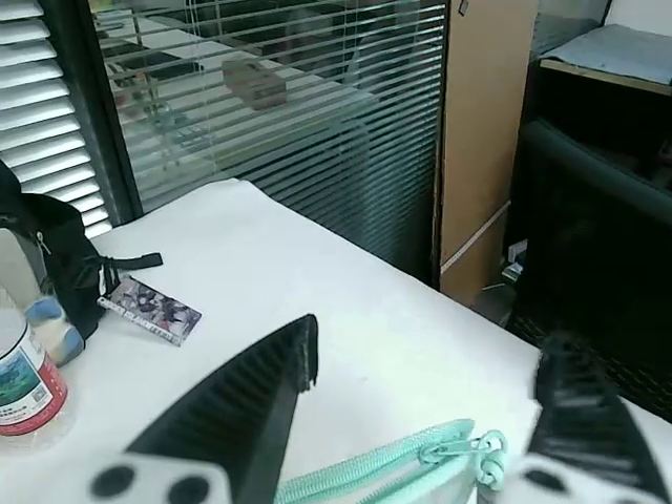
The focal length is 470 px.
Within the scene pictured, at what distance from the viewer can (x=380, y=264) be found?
65.1 centimetres

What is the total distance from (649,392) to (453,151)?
2.338ft

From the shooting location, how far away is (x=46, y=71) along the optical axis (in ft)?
1.93

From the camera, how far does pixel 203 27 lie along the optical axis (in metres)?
0.72

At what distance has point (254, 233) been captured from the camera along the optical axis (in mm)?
705

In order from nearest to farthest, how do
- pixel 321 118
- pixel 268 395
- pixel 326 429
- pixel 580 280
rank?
1. pixel 268 395
2. pixel 326 429
3. pixel 580 280
4. pixel 321 118

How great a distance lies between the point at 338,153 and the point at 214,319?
0.61 metres

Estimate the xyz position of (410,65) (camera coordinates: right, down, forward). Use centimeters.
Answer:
(15.0, -44.4, 112.8)

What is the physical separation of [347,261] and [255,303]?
141mm

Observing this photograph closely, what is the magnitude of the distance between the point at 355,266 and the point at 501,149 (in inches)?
36.60

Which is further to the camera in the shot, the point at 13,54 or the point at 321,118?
the point at 321,118

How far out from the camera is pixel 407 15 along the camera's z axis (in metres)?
1.05

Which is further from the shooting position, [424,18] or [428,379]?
[424,18]

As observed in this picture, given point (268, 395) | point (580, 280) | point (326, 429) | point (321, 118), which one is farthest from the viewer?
point (321, 118)

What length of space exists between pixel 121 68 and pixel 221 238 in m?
0.27

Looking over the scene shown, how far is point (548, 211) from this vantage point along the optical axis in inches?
23.91

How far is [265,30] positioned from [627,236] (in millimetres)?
638

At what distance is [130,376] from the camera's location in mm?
500

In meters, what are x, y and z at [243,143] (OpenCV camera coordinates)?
(-0.190, -0.200, 0.867)

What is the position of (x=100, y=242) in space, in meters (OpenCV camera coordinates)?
(-0.357, -0.015, 0.688)

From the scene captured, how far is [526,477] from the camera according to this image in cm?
7.8

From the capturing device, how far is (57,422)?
435 millimetres

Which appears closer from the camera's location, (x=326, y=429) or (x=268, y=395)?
(x=268, y=395)
